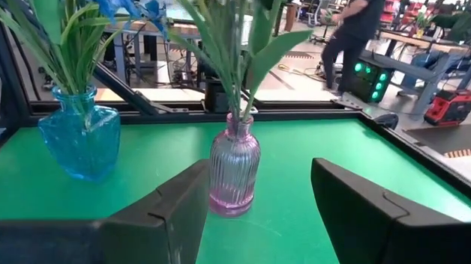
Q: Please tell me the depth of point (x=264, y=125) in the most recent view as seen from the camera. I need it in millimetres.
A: ~529 millimetres
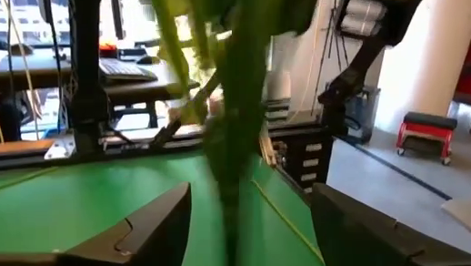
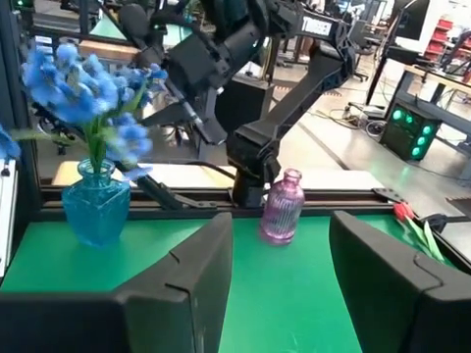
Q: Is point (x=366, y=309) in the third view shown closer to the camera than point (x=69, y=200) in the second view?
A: yes
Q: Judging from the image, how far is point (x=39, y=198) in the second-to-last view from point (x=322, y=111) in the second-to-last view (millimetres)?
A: ~682 millimetres
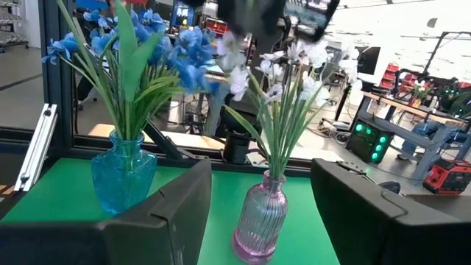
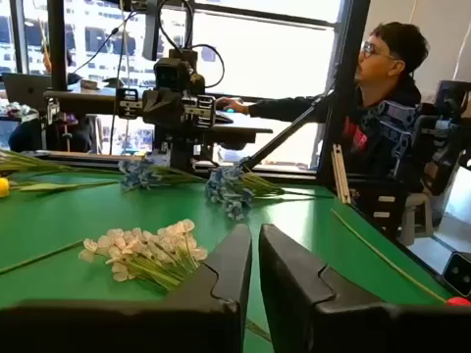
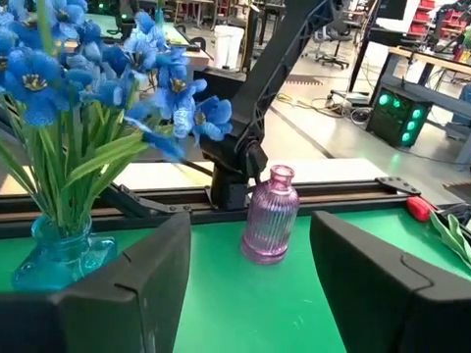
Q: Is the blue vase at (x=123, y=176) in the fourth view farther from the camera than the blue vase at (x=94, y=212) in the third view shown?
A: no
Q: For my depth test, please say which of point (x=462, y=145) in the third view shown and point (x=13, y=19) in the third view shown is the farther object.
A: point (x=462, y=145) in the third view shown
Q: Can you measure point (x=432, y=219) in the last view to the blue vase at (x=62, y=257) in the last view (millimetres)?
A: ~556 millimetres
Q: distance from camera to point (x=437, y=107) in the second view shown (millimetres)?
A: ~3070 millimetres
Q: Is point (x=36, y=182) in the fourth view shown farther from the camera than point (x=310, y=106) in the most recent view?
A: no
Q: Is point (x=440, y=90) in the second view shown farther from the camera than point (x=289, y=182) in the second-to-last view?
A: yes
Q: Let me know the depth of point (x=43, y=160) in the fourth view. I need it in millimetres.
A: ~399 millimetres
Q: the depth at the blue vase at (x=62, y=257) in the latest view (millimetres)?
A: ~244 millimetres
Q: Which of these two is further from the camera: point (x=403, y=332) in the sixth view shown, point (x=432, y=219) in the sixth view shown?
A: point (x=432, y=219) in the sixth view shown
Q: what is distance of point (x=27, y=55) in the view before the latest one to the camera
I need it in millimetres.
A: ~2835 millimetres
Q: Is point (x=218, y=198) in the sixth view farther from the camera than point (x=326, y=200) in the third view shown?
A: no
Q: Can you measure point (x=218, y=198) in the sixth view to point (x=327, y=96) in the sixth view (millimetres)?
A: ~4053 millimetres
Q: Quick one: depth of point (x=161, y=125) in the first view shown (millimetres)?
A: ~479 millimetres
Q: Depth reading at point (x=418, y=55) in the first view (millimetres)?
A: ~2857 millimetres
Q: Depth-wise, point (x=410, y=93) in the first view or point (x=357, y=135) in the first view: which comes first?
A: point (x=357, y=135) in the first view
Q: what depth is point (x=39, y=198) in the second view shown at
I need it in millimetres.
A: ~477 millimetres
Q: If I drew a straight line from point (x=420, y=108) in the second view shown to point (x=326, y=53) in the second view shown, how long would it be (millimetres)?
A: ~1177 millimetres
